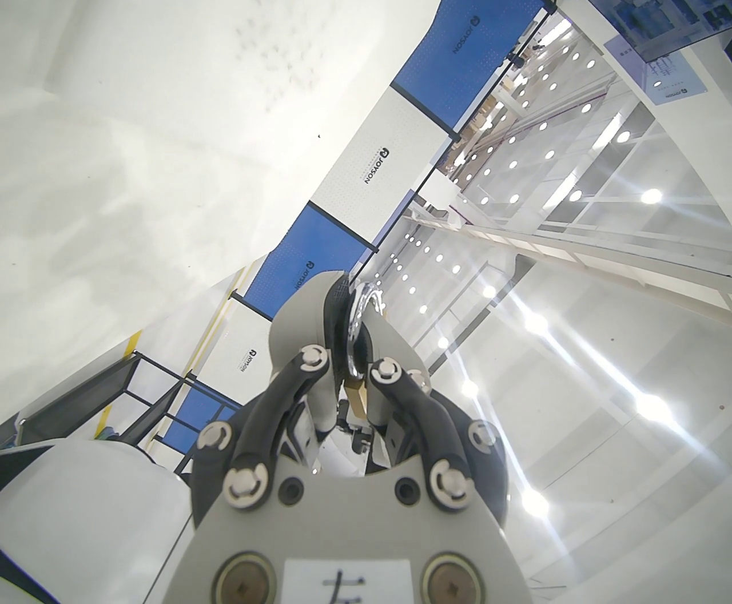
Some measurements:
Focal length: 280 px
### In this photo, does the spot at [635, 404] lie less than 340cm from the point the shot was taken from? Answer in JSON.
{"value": false}

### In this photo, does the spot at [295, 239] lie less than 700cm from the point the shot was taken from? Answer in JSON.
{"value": true}

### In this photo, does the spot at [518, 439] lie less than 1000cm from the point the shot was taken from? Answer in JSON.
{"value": true}

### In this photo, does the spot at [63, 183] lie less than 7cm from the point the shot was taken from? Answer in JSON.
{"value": false}

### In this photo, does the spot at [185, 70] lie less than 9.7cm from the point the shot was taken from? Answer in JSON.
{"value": false}

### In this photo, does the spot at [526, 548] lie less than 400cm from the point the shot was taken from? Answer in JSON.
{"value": false}

